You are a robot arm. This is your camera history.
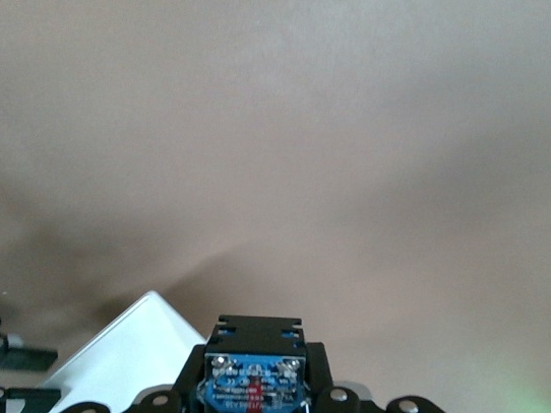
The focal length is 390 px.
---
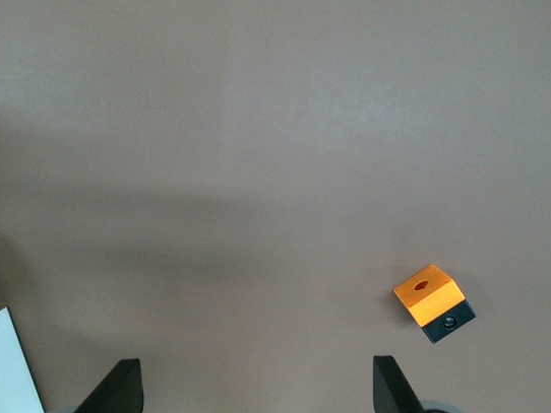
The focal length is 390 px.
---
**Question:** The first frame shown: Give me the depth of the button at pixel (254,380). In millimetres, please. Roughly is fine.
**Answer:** approx. 124 mm

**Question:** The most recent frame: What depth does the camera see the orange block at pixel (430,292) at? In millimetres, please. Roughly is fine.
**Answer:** approx. 519 mm

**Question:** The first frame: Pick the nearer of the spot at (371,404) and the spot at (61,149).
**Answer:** the spot at (371,404)

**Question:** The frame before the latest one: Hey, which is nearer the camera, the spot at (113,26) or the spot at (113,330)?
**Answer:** the spot at (113,330)

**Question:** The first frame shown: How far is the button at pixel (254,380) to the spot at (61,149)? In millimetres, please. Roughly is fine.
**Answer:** approx. 304 mm

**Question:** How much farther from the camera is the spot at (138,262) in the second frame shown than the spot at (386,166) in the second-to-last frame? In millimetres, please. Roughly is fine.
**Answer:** 194 mm

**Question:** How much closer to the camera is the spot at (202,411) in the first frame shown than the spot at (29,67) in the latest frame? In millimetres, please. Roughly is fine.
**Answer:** 414 mm

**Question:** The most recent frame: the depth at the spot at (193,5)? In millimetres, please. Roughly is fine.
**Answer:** approx. 531 mm

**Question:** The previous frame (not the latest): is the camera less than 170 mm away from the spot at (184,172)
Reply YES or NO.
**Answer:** NO

